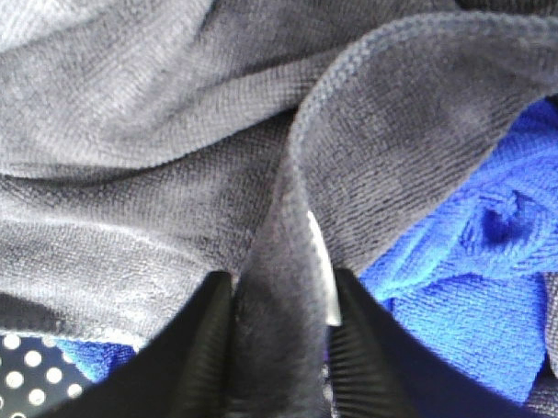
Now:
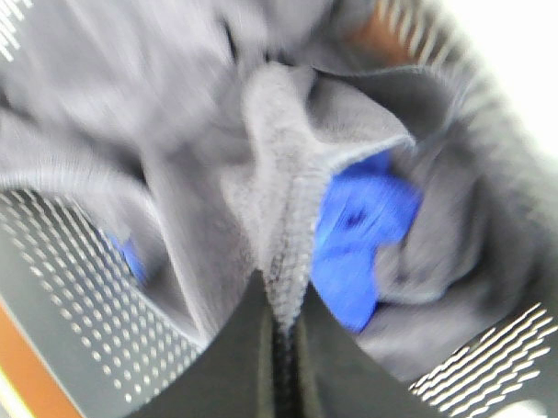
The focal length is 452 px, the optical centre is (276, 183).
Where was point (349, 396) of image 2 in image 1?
on the gripper
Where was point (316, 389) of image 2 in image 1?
on the gripper
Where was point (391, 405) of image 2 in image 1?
on the gripper
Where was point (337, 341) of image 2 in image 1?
on the gripper
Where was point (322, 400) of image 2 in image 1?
on the gripper
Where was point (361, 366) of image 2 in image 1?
on the gripper
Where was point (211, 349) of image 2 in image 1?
on the gripper
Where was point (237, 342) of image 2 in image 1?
on the gripper
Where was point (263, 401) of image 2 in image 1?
on the gripper
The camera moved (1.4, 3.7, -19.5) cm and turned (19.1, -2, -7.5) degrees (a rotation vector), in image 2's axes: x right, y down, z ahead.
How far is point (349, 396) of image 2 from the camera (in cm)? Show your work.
Match in image 1: it moves with the camera, so can't triangulate
Depth ~ 6.5 cm
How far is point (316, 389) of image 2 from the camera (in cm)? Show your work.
Match in image 1: it moves with the camera, so can't triangulate
Depth ~ 6.7 cm
